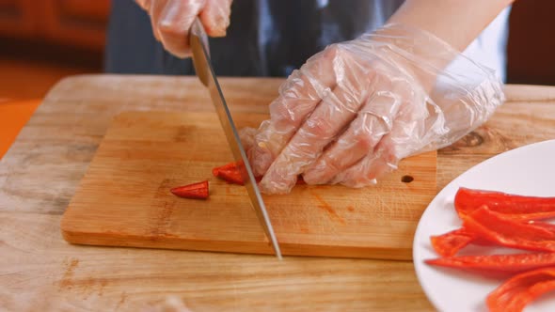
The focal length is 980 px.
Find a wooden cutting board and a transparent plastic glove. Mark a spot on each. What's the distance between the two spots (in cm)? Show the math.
Wooden cutting board: pixel (228, 210), depth ≈ 78.4 cm
Transparent plastic glove: pixel (370, 109), depth ≈ 78.5 cm
Difference in the image plane ≈ 14.0 cm
Depth difference = 78.5 − 78.4 = 0.1 cm
Distance = √(difference in the image plane² + depth difference²) = √(14.0² + 0.1²) = 14.0 cm
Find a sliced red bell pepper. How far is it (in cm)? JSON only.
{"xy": [451, 241], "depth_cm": 71.1}
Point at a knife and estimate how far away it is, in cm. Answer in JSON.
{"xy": [229, 124], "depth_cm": 76.5}
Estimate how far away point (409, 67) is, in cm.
82.2
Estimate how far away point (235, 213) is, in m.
0.780
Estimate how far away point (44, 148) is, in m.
0.899
